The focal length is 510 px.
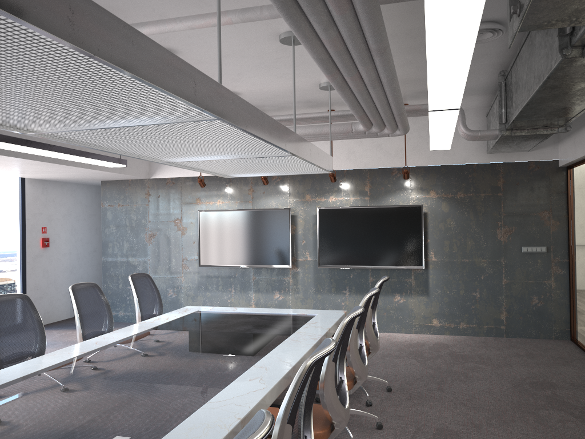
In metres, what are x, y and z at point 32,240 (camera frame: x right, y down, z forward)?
(-4.47, 0.37, 8.69)

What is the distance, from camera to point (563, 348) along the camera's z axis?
21.9 feet

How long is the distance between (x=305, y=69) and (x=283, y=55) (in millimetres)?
523

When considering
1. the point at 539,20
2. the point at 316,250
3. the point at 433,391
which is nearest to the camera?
the point at 539,20

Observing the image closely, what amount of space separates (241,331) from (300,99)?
3.47 metres

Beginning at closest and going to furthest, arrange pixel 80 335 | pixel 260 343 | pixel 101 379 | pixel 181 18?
1. pixel 101 379
2. pixel 181 18
3. pixel 260 343
4. pixel 80 335

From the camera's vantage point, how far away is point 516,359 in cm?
618

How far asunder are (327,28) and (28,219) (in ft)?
24.5

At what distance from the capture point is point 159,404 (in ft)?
8.81

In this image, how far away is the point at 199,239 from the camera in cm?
849

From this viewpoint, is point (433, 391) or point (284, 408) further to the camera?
point (433, 391)

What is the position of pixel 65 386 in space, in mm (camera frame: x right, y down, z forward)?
(-1353, 995, 3026)

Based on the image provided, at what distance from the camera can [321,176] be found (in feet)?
26.5

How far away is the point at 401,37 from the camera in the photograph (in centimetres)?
455

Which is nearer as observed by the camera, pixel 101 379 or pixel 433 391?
pixel 101 379

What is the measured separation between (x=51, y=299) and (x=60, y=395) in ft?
22.8

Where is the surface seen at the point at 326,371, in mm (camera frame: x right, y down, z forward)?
(198, 882, 2946)

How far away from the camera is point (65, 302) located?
31.0 feet

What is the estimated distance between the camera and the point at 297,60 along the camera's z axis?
5132 mm

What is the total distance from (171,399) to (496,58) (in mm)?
4510

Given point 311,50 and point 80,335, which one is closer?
point 311,50

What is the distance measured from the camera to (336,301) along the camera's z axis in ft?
26.2

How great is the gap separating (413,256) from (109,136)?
206 inches
